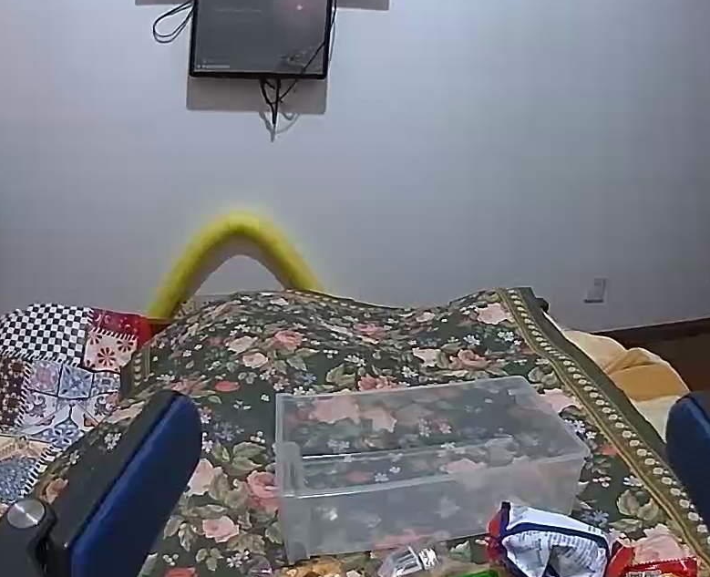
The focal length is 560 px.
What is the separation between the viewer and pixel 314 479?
20.67 inches

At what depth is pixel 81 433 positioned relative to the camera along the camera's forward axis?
885 millimetres

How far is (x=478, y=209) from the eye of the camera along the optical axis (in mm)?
1783

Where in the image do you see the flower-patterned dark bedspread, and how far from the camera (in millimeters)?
[344,348], 753 millimeters

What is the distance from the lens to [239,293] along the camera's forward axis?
1010 millimetres

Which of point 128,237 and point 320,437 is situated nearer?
point 320,437

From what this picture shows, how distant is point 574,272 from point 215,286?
4.111 ft

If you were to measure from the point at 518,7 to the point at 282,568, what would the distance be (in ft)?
5.58

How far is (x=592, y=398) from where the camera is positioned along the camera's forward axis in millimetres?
627

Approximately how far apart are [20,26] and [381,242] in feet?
4.44

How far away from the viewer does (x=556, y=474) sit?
42.2cm

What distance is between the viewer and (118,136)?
4.979 ft

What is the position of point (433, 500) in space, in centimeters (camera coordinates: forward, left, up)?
(41.2, -5.7, -16.6)

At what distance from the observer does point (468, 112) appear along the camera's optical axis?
1.66 meters

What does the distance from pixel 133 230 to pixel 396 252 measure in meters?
0.83

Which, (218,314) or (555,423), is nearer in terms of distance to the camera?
(555,423)

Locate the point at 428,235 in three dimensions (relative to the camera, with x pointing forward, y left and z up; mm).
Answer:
(1785, -237, 170)

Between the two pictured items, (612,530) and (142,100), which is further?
(142,100)
